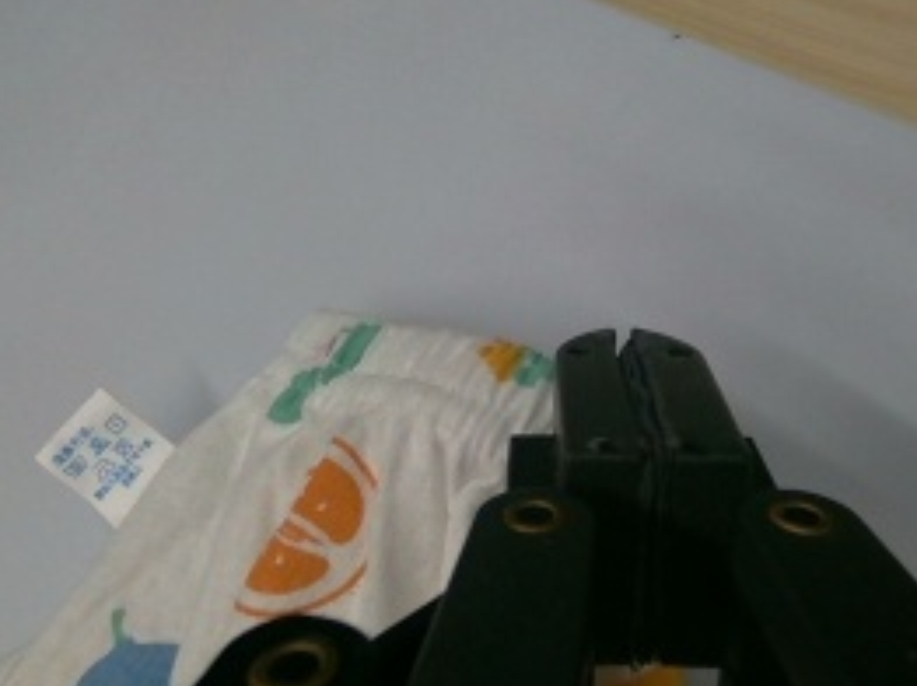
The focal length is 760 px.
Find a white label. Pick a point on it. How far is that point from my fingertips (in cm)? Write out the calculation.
Where the fingertips would meet: pixel (605, 380), depth ≈ 11.2 cm
White label: pixel (103, 449), depth ≈ 18.8 cm
Ahead = object depth - fingertip depth = 18.8 - 11.2 = 7.6 cm
Right of the fingertips ≈ -11.8 cm
Down from the fingertips ≈ 2.2 cm
Total distance = √(ahead² + right² + down²) = √(7.6² + (-11.8)² + 2.2²) = 14.2 cm
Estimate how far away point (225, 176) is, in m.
0.24
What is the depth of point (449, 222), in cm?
20.0
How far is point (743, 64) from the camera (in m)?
0.20
